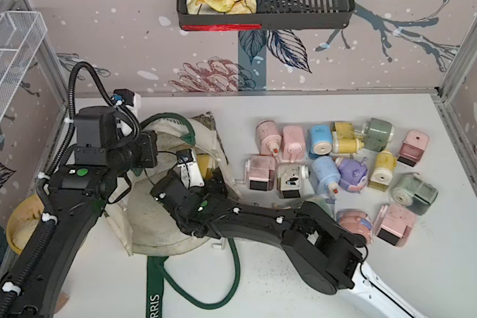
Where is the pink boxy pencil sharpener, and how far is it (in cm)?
(396, 224), 89.8 cm
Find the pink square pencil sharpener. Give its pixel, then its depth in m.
(413, 146), 1.032 m
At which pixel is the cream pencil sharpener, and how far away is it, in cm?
(293, 178), 97.7 cm
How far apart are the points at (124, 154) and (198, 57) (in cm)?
56.1
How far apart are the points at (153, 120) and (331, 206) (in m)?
0.47
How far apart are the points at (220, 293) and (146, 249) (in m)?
0.19
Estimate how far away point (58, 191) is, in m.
0.56
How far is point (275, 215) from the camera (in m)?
0.68
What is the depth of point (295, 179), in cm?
97.3
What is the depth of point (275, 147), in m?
1.03
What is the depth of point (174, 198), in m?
0.80
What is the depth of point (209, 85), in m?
1.26
